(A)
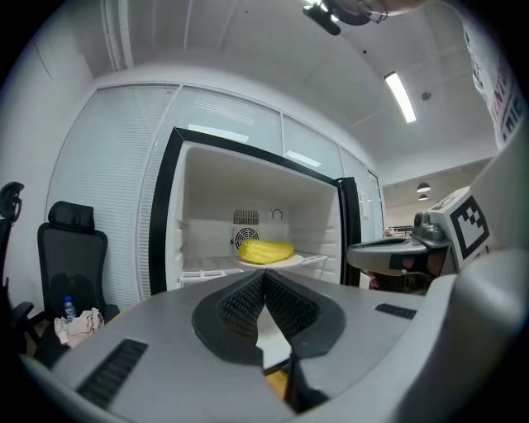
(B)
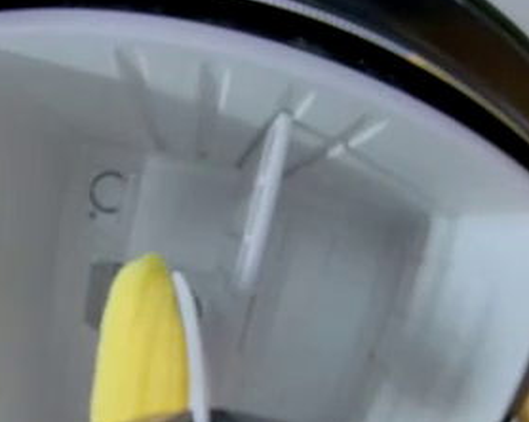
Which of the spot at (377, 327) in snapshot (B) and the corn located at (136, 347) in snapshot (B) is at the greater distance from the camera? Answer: the spot at (377, 327) in snapshot (B)
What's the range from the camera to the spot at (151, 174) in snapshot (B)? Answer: 29.7cm
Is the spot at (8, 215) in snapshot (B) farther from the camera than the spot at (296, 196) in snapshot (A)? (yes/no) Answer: no
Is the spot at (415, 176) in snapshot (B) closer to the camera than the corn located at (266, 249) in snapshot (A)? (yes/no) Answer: yes
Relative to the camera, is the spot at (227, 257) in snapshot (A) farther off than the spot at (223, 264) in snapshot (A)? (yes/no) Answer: yes
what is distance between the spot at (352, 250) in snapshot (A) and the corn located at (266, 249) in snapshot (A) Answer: 15.0cm
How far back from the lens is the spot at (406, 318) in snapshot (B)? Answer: 28.4cm
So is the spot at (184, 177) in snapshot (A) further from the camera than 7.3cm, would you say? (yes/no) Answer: yes
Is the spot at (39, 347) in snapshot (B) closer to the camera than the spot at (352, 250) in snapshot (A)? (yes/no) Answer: no
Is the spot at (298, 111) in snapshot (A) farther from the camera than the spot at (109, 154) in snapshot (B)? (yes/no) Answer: yes
